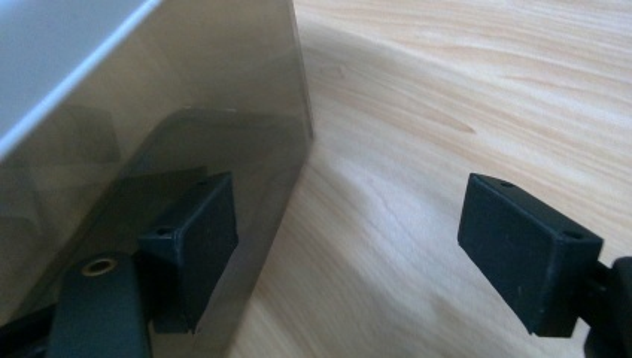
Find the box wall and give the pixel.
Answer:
(149,112)

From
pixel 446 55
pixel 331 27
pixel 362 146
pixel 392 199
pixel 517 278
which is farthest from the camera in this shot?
pixel 331 27

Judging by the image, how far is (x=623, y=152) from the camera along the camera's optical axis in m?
0.149

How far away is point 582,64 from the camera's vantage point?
0.604ft

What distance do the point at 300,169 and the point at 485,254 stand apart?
114 millimetres

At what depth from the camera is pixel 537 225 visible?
7.0 centimetres

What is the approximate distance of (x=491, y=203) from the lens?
87 millimetres

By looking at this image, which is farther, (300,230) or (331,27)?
(331,27)

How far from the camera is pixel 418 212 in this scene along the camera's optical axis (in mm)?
155

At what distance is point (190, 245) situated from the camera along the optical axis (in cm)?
7.0

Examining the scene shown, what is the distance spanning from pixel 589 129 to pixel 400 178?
96 millimetres

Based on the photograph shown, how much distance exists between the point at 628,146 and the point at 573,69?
0.190ft

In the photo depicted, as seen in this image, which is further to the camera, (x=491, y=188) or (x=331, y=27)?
(x=331, y=27)

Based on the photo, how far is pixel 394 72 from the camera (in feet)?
0.703

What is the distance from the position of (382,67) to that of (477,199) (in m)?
0.150

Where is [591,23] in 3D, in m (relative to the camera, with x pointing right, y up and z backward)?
(0.172, 0.097, -0.201)

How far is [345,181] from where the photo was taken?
0.174 metres

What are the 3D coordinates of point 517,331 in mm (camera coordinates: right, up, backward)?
(75, -57, -119)
